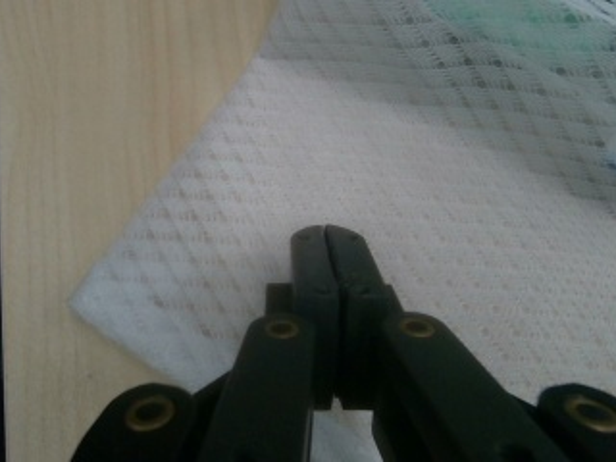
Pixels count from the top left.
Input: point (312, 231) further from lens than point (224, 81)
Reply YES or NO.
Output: NO
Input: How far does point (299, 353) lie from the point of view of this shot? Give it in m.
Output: It's 0.064 m away.
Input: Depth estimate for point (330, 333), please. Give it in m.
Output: It's about 0.075 m away.
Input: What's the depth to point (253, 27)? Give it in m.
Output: 0.132 m, roughly.
